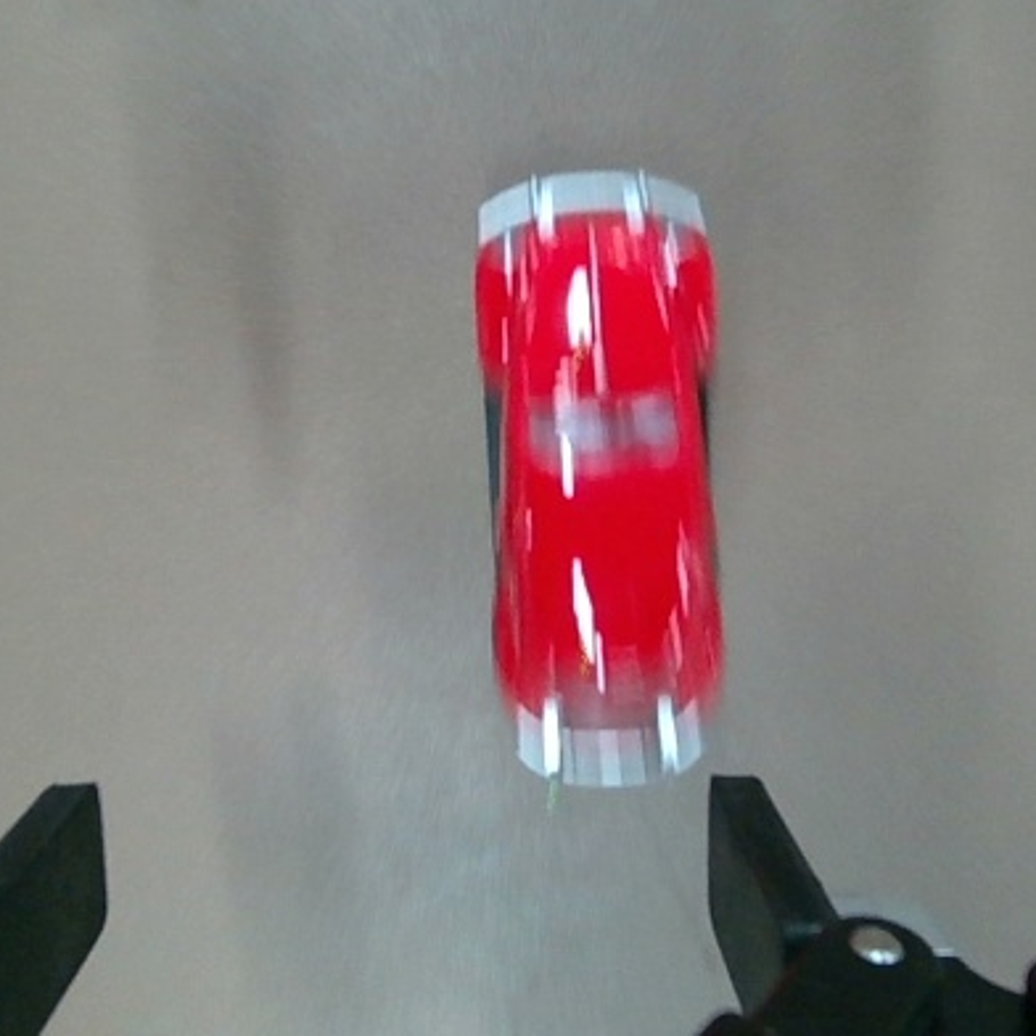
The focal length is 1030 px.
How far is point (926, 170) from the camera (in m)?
0.20
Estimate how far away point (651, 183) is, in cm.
20.5
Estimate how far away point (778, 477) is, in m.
0.21
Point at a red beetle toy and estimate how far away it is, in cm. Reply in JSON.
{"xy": [598, 477], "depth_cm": 16.6}
